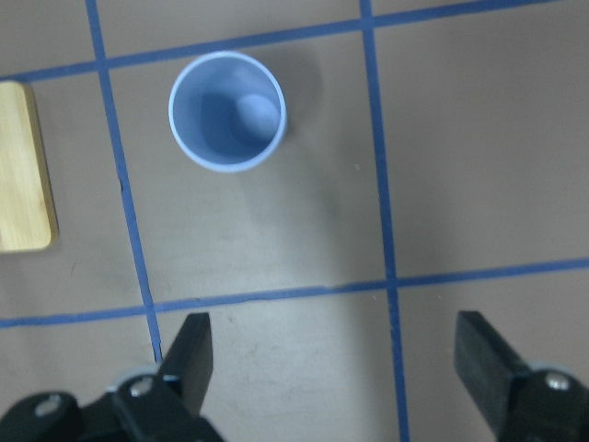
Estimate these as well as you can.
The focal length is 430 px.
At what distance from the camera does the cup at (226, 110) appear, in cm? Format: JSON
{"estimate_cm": 39.1}
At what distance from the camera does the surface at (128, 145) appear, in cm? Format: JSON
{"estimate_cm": 40.5}
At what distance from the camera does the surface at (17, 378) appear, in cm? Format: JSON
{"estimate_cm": 45.5}
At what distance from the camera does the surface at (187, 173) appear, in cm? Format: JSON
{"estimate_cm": 40.6}
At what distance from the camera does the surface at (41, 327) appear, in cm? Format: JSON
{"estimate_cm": 44.3}
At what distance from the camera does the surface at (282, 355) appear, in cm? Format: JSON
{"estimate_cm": 43.2}
